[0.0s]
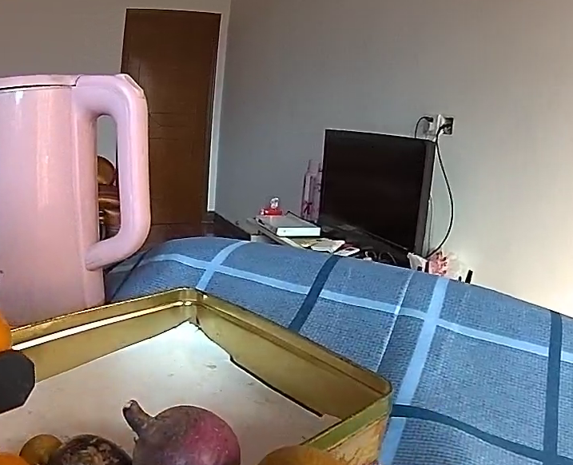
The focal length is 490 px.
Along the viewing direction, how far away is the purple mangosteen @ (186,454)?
About 18.7 cm from the camera.
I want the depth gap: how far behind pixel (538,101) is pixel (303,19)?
That's about 154.8 cm.
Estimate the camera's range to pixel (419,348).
35.8 cm.
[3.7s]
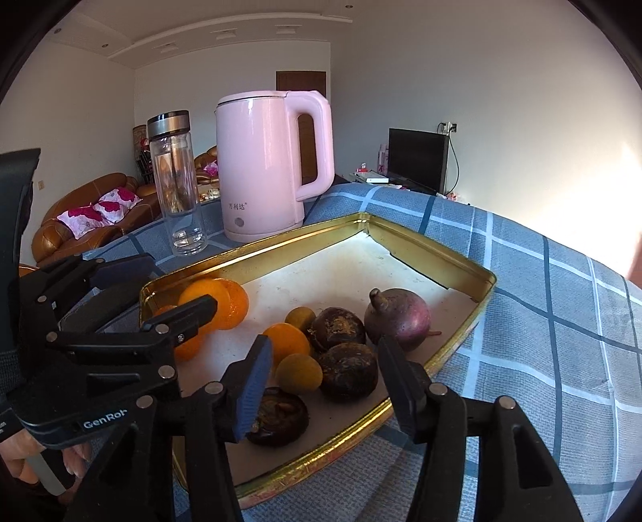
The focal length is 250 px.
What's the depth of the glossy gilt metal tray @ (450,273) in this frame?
It's 24.7 cm away.
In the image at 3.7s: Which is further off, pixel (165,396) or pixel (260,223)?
Looks like pixel (260,223).
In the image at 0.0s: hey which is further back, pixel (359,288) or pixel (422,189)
The more distant is pixel (422,189).
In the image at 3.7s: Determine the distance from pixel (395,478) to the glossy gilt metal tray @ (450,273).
Estimated: 21.0 cm.
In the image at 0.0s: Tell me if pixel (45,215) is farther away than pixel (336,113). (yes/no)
no
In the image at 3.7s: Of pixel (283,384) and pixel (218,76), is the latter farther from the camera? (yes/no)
yes
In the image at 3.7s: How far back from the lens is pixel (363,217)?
Pixel (363,217) sits about 31.9 cm away.
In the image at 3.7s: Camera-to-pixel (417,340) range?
Estimated at 16.3 cm.
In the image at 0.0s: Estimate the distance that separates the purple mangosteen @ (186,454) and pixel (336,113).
Close to 258.7 cm.
